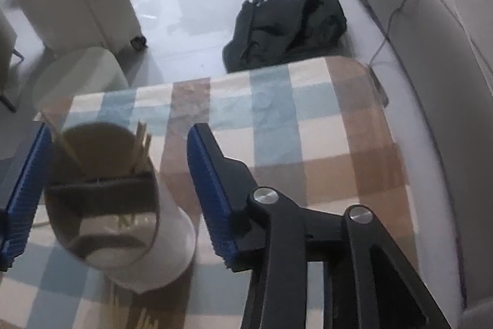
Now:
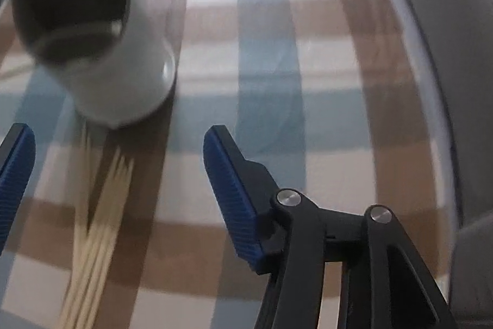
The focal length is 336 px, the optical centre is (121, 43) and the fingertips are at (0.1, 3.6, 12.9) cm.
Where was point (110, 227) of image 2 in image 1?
out of view
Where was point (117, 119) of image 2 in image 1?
[142, 287]
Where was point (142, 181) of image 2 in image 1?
out of view
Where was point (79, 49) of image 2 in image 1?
[107, 242]
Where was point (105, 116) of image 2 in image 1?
[131, 284]
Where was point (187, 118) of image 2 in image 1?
[206, 284]
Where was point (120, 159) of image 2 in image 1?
[146, 318]
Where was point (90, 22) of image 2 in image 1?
[117, 214]
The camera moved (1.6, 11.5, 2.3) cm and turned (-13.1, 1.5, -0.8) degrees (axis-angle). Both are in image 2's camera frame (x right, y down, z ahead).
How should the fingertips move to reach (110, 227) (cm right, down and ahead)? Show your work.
Match in image 1: out of view, so can't triangulate
Depth by eye ≈ 26.1 cm
Right of the camera ≈ -0.9 cm
Down from the camera ≈ 16.0 cm
From the fingertips = (right, down, depth) - fingertips = (-0.9, 16.0, 26.1) - (0.1, 3.6, 12.9) = (-1.0, 12.4, 13.2) cm
Between the fingers? no
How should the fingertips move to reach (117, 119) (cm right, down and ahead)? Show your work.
Match in image 1: (142, 287)
Lens distortion: too large to triangulate
Depth by eye ≈ 31.2 cm
Right of the camera = (x - centre x) * depth / focal length = (117 - 121) * 31.2 / 336 = -0.4 cm
Down from the camera = (y - centre y) * depth / focal length = (119 - 43) * 31.2 / 336 = 7.1 cm
From the fingertips = (right, down, depth) - fingertips = (-0.4, 7.1, 31.2) - (0.1, 3.6, 12.9) = (-0.5, 3.5, 18.3) cm
Between the fingers? no
